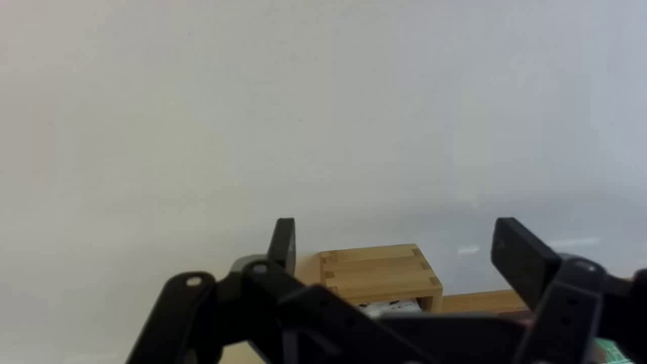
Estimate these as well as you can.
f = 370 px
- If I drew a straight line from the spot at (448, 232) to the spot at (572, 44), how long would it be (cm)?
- 17.6 centimetres.
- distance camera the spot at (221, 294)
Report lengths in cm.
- 11.0 centimetres.
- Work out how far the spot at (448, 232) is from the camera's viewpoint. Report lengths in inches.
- 13.2 inches.
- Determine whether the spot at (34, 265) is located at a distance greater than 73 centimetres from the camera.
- No.
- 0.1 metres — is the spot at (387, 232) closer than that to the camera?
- No.
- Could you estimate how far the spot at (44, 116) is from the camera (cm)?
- 27.1 centimetres.
